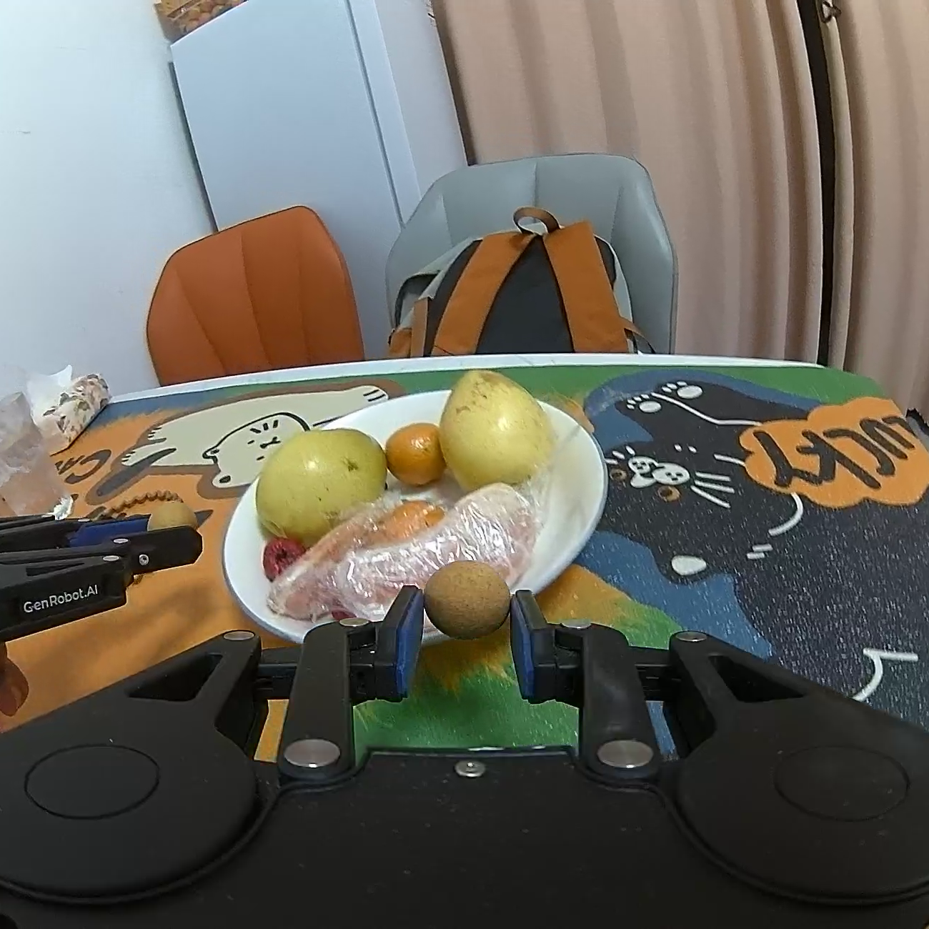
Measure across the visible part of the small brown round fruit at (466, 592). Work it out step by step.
True size ≈ 2.2 cm
Edges: (466, 561), (466, 639)
Size in the image = 639 − 561 = 78 px
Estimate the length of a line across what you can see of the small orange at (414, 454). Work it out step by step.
True size ≈ 3.7 cm
Edges: (408, 425), (421, 485)
Size in the image = √((421 − 408)² + (485 − 425)²) = 61 px
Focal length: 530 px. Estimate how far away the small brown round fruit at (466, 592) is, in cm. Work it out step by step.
Distance from the camera = focal length × true size ÷ size in the image = 530 × 2.2 ÷ 78 = 14.9 cm
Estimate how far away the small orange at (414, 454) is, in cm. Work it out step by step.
Distance from the camera = focal length × true size ÷ size in the image = 530 × 3.7 ÷ 61 = 32.1 cm
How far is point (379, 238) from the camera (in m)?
1.048
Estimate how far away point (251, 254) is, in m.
1.026
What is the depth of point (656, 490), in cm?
29.8
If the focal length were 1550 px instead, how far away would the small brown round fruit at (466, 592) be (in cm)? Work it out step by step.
Distance from the camera = focal length × true size ÷ size in the image = 1550 × 2.2 ÷ 78 = 43.7 cm
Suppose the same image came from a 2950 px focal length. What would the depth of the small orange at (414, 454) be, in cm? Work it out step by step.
Distance from the camera = focal length × true size ÷ size in the image = 2950 × 3.7 ÷ 61 = 178.9 cm
